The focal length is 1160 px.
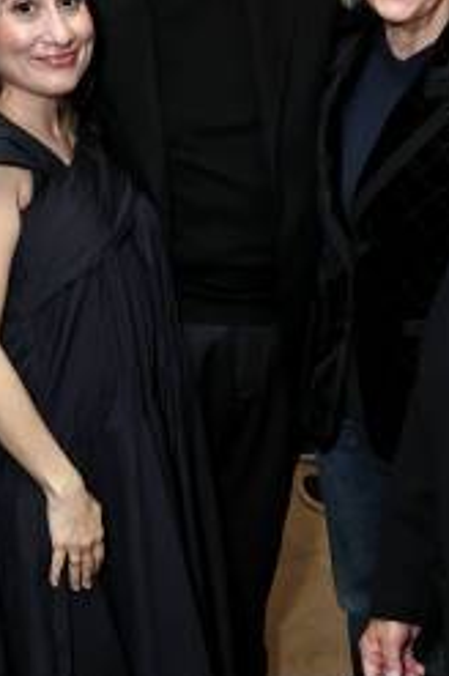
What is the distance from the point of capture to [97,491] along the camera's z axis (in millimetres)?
1731

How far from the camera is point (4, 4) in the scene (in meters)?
1.60

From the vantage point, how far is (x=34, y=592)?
168cm

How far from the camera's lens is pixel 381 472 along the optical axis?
1.98 meters

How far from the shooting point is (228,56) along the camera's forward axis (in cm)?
186

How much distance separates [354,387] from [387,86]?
470mm

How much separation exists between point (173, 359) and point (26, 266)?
0.94 feet

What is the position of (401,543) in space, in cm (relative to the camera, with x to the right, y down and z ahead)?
(25, 29, 159)

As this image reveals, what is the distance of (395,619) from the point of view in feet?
5.31

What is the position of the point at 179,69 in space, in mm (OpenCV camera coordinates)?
(-66, -407, 1859)

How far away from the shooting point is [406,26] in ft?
5.67

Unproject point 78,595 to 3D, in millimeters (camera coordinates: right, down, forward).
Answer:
(-219, 384, 1715)

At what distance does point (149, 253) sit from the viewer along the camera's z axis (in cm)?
173

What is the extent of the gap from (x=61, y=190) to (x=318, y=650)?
4.95 ft

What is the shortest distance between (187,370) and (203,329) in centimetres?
14

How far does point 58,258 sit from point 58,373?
0.16 metres

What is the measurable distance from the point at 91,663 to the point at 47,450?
38 centimetres

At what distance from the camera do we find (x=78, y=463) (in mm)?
1702
